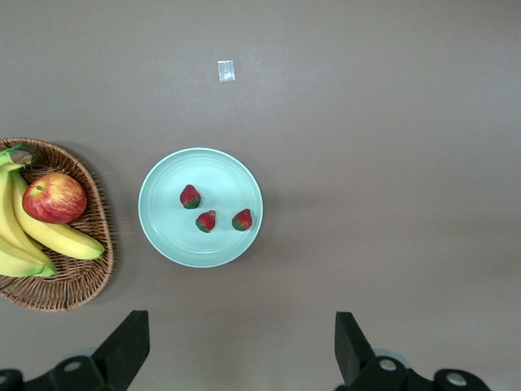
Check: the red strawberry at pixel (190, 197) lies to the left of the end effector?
yes
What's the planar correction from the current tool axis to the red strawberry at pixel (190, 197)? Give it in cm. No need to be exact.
10 cm to the left; 4 cm up
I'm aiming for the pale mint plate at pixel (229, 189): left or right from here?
left
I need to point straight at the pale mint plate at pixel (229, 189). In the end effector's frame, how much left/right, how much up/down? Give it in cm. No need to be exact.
5 cm to the left; 5 cm up
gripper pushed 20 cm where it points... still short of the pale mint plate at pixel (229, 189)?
yes
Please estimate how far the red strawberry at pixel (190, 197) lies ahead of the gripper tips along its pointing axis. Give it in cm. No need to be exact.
33 cm
